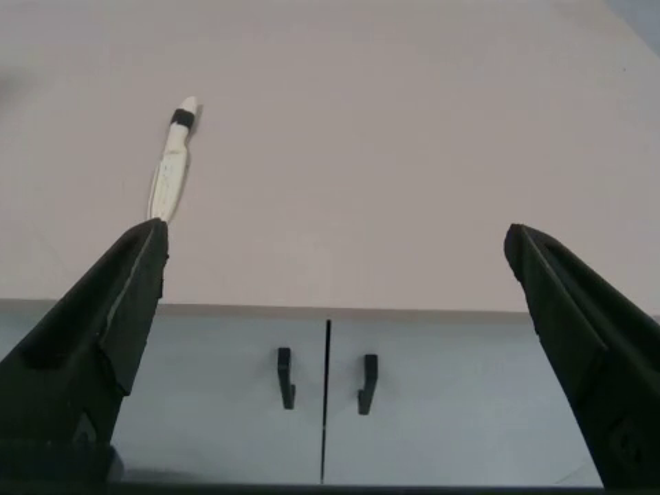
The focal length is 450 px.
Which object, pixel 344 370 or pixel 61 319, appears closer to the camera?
pixel 61 319

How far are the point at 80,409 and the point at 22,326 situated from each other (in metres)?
0.40

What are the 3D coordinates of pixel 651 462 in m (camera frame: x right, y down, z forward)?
(0.052, 0.035, 0.076)

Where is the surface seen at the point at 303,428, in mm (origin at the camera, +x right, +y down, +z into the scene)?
(-34, 225, 559)

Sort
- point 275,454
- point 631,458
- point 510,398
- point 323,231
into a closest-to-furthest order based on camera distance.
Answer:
point 631,458 → point 323,231 → point 510,398 → point 275,454

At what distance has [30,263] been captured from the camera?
0.35 m

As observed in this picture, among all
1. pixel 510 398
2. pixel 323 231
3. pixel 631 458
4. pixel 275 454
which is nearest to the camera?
pixel 631 458

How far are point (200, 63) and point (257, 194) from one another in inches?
10.53

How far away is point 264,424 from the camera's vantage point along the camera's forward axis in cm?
56.4

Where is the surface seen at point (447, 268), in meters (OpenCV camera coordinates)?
(0.091, 0.017, 0.356)

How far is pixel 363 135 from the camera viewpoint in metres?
0.47

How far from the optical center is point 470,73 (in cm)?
55.0

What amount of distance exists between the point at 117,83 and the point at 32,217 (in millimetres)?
232

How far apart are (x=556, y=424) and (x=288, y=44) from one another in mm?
576

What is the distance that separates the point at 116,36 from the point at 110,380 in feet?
2.22

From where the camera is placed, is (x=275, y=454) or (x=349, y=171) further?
(x=275, y=454)

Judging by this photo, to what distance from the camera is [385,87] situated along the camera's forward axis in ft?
1.74

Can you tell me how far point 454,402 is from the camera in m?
0.50

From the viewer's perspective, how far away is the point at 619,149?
0.45 metres

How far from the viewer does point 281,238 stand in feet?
1.23

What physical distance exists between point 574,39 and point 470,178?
0.33m

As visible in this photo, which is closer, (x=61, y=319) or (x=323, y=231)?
(x=61, y=319)

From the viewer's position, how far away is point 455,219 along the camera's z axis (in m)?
0.39
